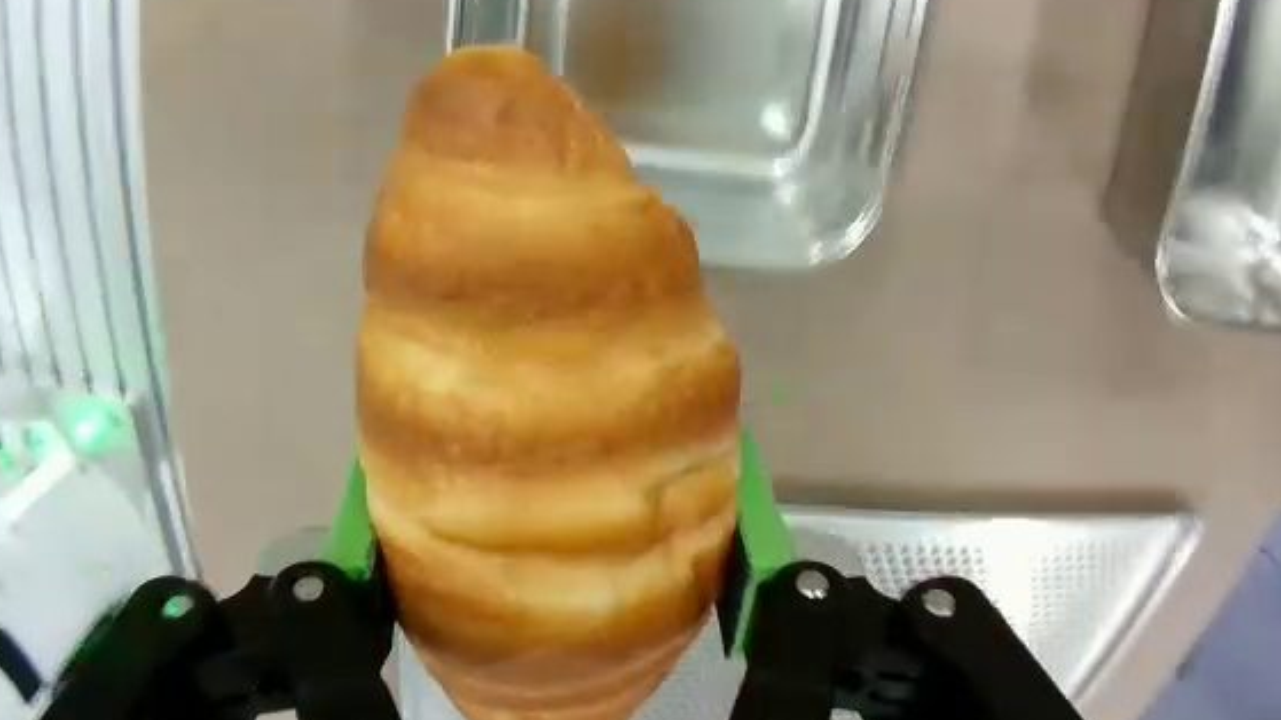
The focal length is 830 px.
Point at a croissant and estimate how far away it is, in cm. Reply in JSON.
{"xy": [548, 370], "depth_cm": 10.3}
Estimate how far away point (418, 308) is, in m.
0.11
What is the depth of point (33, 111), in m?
0.44
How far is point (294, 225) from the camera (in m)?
0.31
